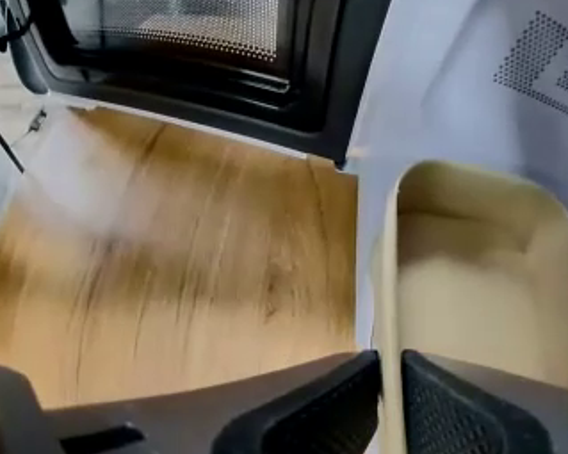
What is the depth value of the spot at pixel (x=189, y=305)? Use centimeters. Roughly 18.3 centimeters.
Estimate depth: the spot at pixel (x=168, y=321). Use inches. The spot at pixel (x=168, y=321) sits about 7.1 inches away.
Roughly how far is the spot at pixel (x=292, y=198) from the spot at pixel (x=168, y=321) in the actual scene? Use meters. Looks like 0.122 meters.
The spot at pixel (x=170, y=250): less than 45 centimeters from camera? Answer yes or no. Yes
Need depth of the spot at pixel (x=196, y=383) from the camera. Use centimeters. Roughly 16.7 centimeters from the viewpoint.
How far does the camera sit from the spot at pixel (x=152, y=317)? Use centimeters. 18.2 centimeters from the camera.
